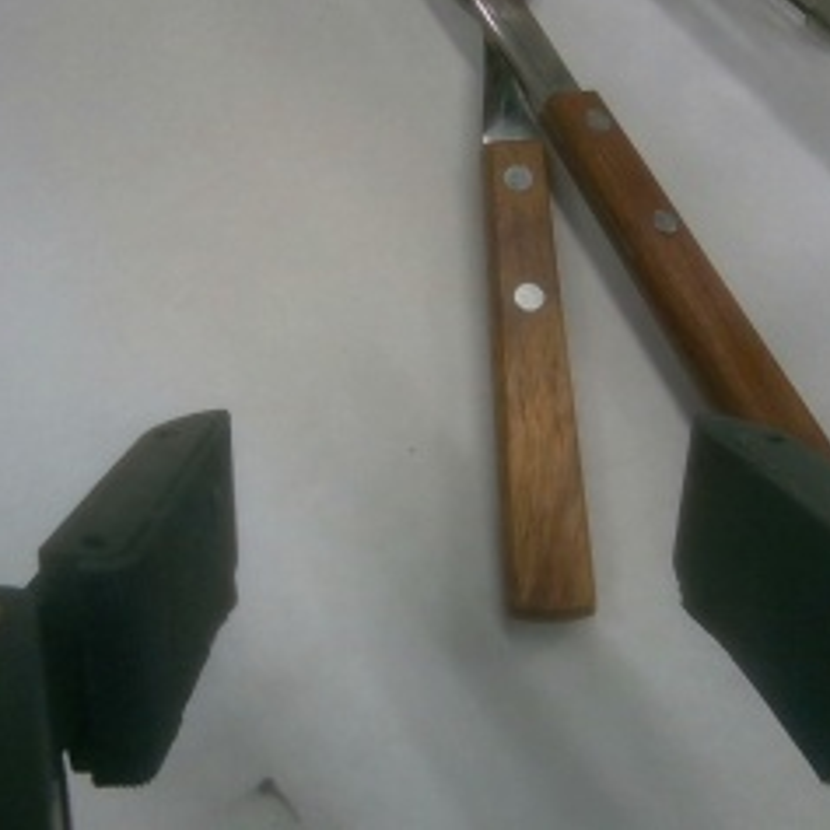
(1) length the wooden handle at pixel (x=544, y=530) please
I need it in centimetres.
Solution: Somewhere around 9.7 cm.
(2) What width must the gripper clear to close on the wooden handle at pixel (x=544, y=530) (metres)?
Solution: My estimate is 0.014 m.
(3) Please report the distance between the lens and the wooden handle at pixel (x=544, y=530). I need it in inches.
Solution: I'd estimate 5.4 in.
